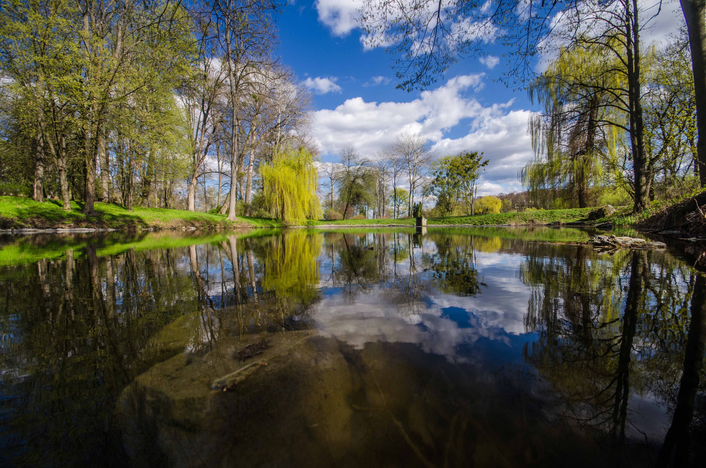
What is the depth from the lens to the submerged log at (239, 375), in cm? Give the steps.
Opposite edges: (212, 389), (267, 363)
Actual size across the line of sight ≈ 30.6 cm
Size in the image = √((267 - 212)² + (389 - 363)²) = 61 px
Focal length ≈ 270 px
Depth = focal length · actual size / size in the image = 270 · 30.6 / 61 = 135.4 cm
